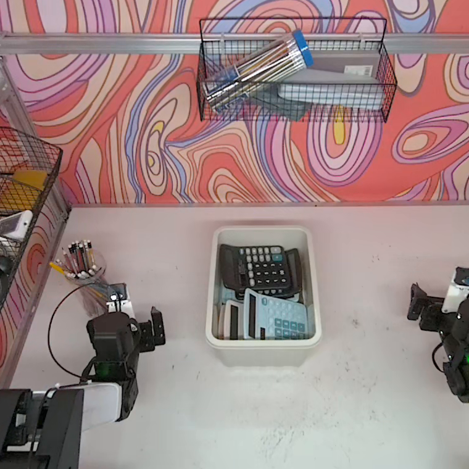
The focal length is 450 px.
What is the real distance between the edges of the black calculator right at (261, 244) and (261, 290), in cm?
11.2
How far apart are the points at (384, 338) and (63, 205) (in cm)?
89.5
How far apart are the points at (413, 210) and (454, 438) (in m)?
0.612
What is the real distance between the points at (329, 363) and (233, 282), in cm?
26.2
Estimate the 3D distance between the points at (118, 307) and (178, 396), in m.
0.262
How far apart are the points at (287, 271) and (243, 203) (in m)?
0.352
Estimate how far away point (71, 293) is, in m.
0.781
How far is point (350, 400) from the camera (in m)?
0.892
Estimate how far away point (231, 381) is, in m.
0.918
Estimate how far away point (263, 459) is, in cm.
82.1
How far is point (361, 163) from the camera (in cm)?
117.3
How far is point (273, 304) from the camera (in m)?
0.929
